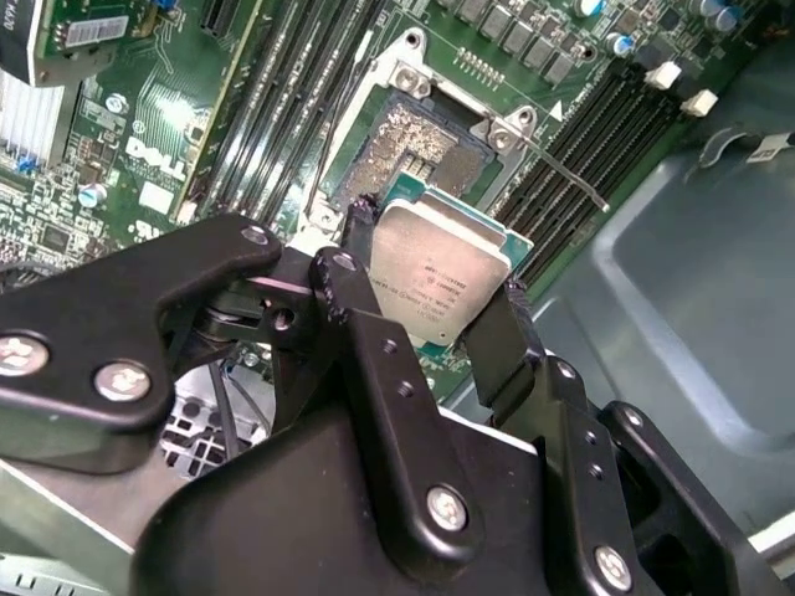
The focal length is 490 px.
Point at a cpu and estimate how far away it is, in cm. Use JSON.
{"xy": [437, 283], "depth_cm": 14.8}
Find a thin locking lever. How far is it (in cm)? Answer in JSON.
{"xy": [565, 168], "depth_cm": 21.5}
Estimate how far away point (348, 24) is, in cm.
18.5
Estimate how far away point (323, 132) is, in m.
0.207
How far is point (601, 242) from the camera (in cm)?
23.2
